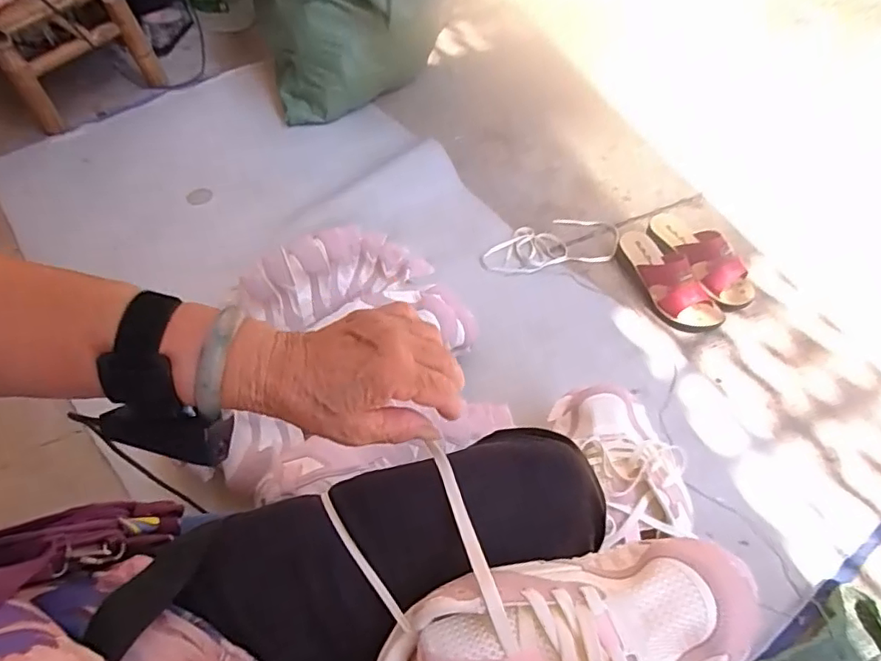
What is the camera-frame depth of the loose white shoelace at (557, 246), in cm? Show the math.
Opposite edges: (481, 255), (618, 238)
Physical span across the view ≈ 25.7 cm
Span in pixels = √((618 - 481)² + (255 - 238)²) = 138 px
Focal length ≈ 570 px
Depth = focal length × physical span / span in pixels = 570 × 25.7 / 138 = 106.2 cm
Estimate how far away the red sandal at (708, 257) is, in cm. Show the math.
Opposite edges: (660, 214), (749, 305)
Physical span across the view ≈ 22.4 cm
Span in pixels = √((749 - 660)² + (305 - 214)²) = 127 px
Depth = focal length × physical span / span in pixels = 570 × 22.4 / 127 = 100.5 cm
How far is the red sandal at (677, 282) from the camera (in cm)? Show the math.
Opposite edges: (627, 230), (704, 333)
Physical span across the view ≈ 22.1 cm
Span in pixels = √((704 - 627)² + (333 - 230)²) = 129 px
Depth = focal length × physical span / span in pixels = 570 × 22.1 / 129 = 97.7 cm
